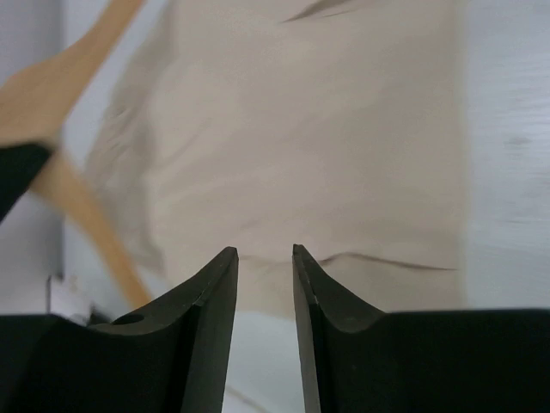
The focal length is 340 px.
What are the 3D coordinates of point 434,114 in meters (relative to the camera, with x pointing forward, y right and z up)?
(0.237, 0.111, 0.067)

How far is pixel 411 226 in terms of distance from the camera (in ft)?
0.820

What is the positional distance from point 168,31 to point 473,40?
1.168 feet

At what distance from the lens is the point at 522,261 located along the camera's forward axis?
8.24 inches

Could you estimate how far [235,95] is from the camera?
1.171ft

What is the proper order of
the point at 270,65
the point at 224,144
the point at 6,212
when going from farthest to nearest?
1. the point at 224,144
2. the point at 270,65
3. the point at 6,212

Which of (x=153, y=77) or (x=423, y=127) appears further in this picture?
(x=153, y=77)

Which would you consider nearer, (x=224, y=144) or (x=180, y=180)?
(x=224, y=144)

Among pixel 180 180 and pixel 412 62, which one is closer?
pixel 412 62

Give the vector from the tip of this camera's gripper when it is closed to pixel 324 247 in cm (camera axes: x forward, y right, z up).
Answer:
(14.7, 4.7, -1.4)

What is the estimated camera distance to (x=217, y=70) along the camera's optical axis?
37.3cm

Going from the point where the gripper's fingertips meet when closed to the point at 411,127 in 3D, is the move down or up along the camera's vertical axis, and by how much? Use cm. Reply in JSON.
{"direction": "up", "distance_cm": 7.9}

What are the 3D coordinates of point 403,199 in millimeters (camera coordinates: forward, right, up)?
(253, 94, 7)

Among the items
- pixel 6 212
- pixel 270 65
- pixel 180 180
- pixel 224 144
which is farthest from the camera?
pixel 180 180

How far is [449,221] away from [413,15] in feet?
0.493

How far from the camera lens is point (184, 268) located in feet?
1.393

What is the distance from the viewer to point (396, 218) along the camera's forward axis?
0.841 feet

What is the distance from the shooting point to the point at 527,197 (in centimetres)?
20.7

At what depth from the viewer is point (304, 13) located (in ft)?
0.982

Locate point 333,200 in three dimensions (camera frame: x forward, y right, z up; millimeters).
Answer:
(288, 48, 7)

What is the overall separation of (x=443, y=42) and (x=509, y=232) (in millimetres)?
135

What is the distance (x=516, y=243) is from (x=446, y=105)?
3.99 inches

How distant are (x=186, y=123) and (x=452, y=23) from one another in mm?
293

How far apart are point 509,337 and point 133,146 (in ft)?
1.707

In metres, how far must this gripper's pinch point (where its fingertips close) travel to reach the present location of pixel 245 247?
0.211

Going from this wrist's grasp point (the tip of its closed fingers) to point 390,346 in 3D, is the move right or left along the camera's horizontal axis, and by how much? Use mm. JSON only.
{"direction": "right", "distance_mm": 20}

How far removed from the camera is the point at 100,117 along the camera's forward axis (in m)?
0.550
